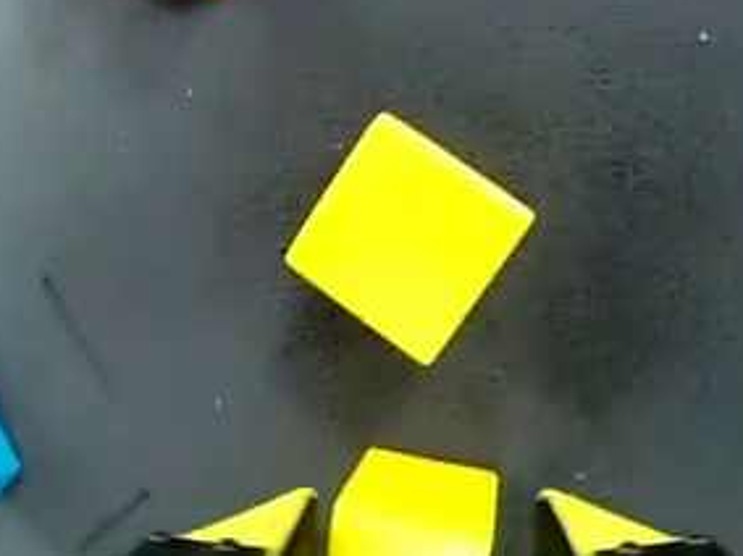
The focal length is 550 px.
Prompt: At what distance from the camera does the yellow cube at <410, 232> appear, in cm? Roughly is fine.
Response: 8 cm

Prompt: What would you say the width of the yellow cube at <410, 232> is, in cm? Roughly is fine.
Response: 3 cm

